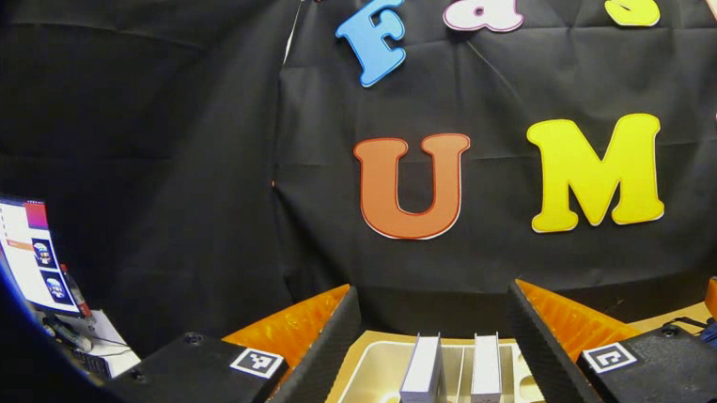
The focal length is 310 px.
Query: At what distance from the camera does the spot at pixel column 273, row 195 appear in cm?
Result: 84.1cm
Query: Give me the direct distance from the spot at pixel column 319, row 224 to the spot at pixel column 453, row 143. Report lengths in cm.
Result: 41.7cm
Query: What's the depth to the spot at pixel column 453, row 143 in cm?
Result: 63.8cm
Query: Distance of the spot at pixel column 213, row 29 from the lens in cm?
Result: 62.2cm
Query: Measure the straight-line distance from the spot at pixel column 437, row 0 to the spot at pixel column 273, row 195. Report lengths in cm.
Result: 77.6cm
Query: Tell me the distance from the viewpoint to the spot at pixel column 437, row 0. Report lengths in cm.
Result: 62.0cm
